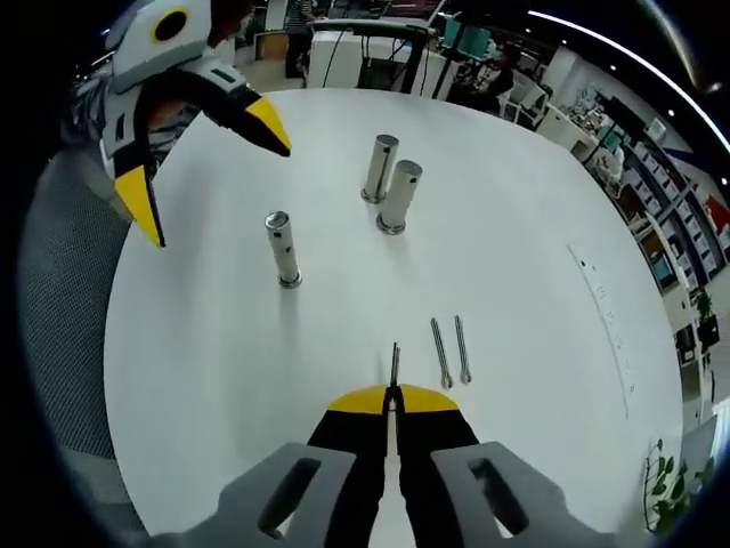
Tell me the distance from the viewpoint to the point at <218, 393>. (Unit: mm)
About 121 mm from the camera.

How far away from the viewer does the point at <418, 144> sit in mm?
Estimated at 309 mm.

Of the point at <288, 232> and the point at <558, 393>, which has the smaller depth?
The point at <288, 232>, it seems.

